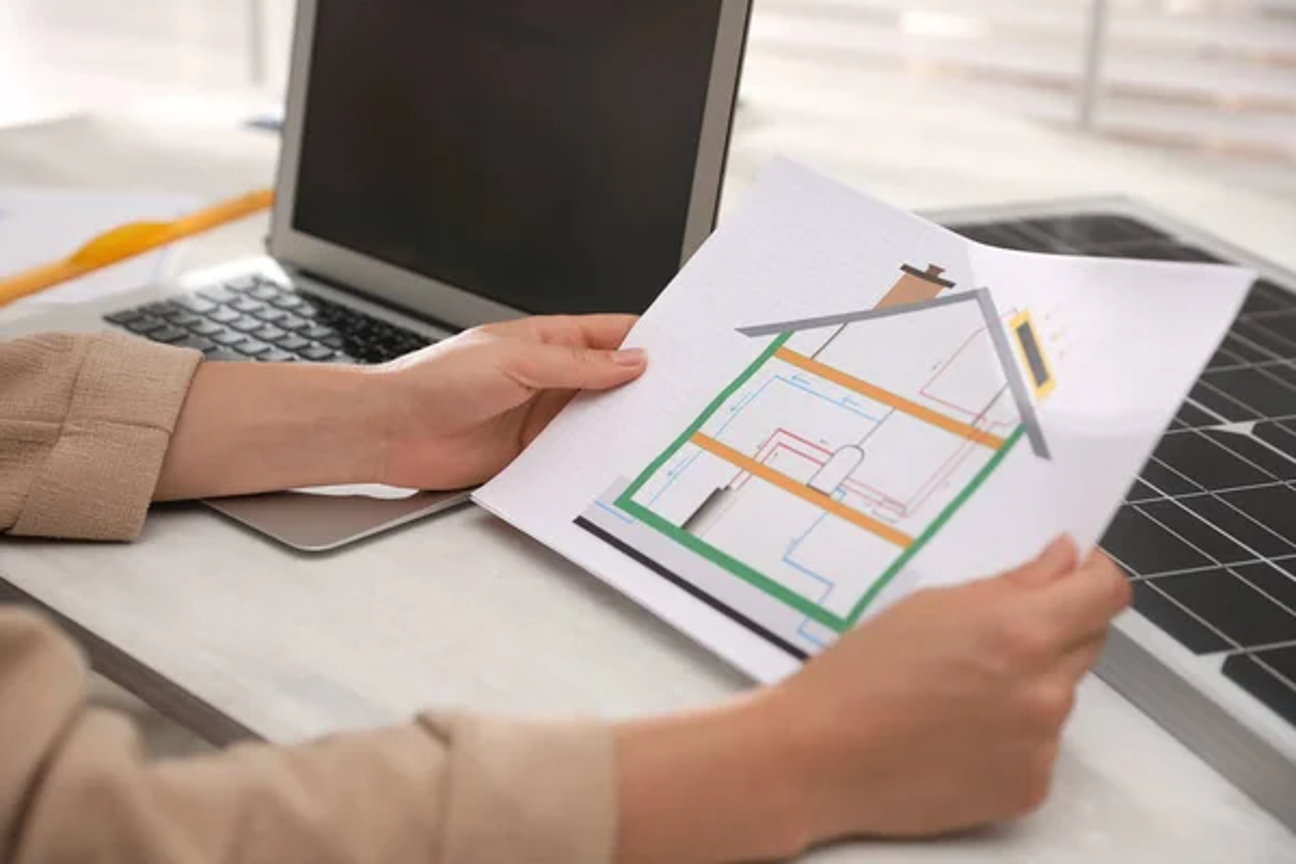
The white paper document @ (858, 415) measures 19 centimeters across.
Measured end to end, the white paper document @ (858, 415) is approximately 33 centimeters.
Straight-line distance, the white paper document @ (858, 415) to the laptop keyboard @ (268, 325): 41 centimeters.
